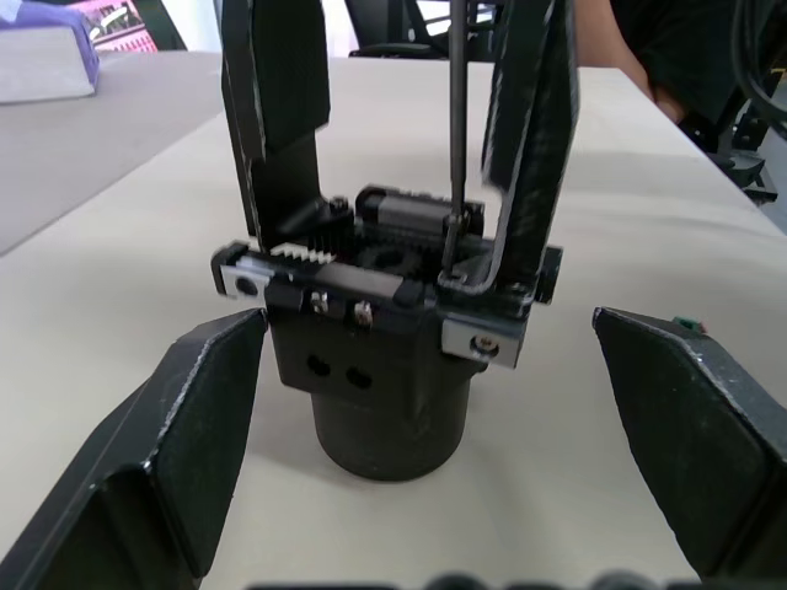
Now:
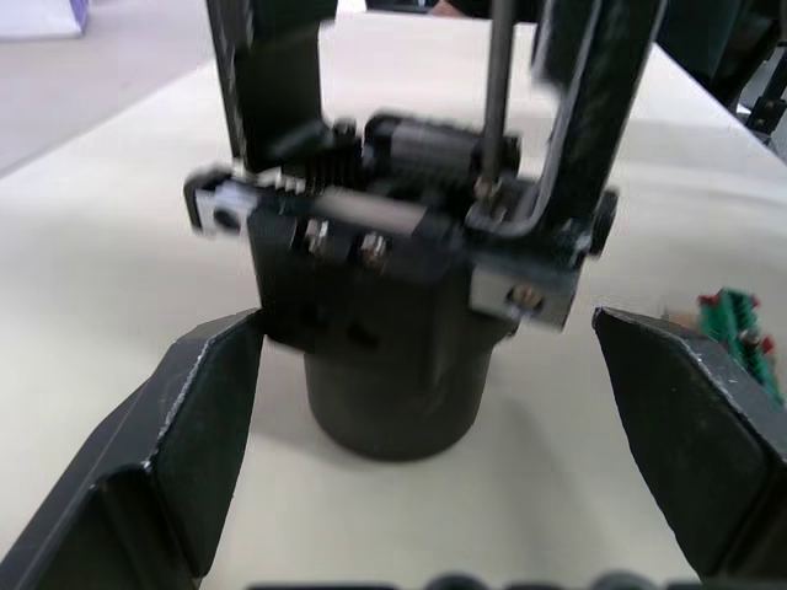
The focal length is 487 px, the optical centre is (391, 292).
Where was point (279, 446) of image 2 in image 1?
[289, 471]
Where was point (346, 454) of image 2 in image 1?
[348, 476]
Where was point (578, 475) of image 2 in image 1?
[553, 487]
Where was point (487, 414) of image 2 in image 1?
[472, 436]
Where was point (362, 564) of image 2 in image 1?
[364, 571]
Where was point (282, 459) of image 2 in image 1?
[292, 482]
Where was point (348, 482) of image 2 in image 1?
[351, 500]
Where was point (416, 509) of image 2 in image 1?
[410, 522]
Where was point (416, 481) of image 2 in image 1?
[410, 497]
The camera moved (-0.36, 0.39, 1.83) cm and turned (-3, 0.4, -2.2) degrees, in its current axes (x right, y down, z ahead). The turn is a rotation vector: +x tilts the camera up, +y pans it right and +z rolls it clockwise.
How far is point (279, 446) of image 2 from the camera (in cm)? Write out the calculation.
In image 1: (289, 471)
Lens distortion: small
Without the rotation = (289, 471) rotated by (3, -0.4, 2.2) degrees = (281, 439)
Shift in y = 439 - 446 = -7 px, too small to triangulate
Depth ≈ 11.8 cm
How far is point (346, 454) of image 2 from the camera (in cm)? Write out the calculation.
In image 1: (348, 476)
Lens distortion: small
Without the rotation = (348, 476) rotated by (3, -0.4, 2.2) degrees = (339, 446)
Shift in y = 446 - 454 = -8 px, too small to triangulate
Depth ≈ 11.8 cm
